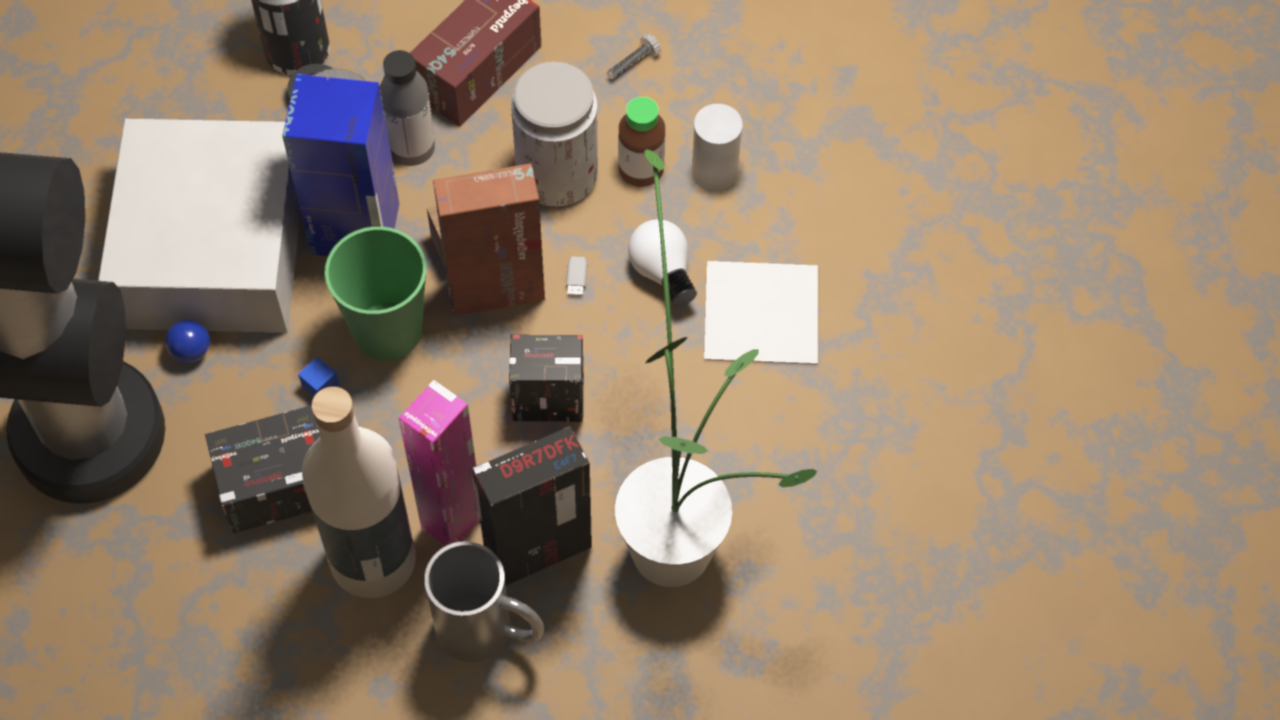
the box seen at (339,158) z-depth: 6.0 feet
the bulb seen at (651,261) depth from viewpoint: 6.4 feet
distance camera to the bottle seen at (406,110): 6.4 feet
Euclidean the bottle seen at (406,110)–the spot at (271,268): 0.7 feet
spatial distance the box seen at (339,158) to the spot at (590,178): 0.9 feet
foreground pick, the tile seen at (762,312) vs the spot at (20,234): the spot at (20,234)
